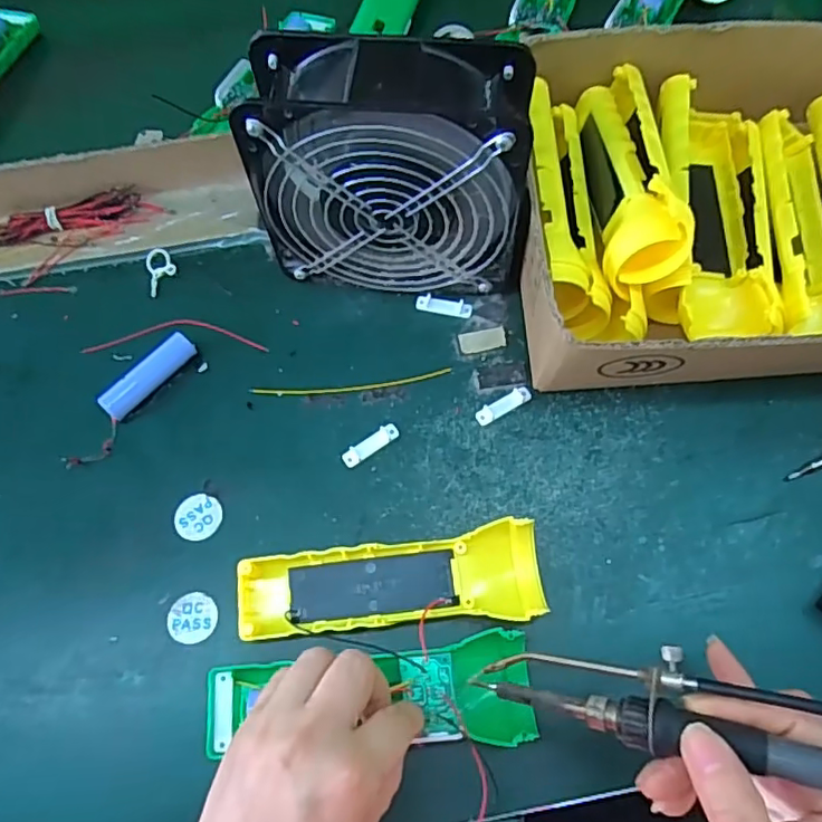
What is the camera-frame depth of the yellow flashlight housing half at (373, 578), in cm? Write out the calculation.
Edge pixels: (236, 590), (539, 569)
Real span across the view ≈ 16.7 cm
Span in the image = sqrt((539 - 236)^2 + (590 - 569)^2) = 304 px
Focal length ≈ 640 px
Depth = focal length * real span / span in the image = 640 * 16.7 / 304 = 35.2 cm
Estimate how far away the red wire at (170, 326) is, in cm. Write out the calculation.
Edge pixels: (82, 349), (268, 348)
Real span across the view ≈ 12.4 cm
Span in the image = sqrt((268 - 82)^2 + (349 - 348)^2) = 186 px
Depth = focal length * real span / span in the image = 640 * 12.4 / 186 = 42.7 cm
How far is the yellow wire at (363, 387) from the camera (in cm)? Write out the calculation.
Edge pixels: (250, 393), (450, 372)
Real span across the view ≈ 12.8 cm
Span in the image = sqrt((450 - 250)^2 + (393 - 372)^2) = 201 px
Depth = focal length * real span / span in the image = 640 * 12.8 / 201 = 40.8 cm
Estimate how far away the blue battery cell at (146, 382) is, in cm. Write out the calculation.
Edge pixels: (105, 413), (190, 340)
Real span across the view ≈ 7.0 cm
Span in the image = sqrt((190 - 105)^2 + (413 - 340)^2) = 112 px
Depth = focal length * real span / span in the image = 640 * 7.0 / 112 = 40.0 cm
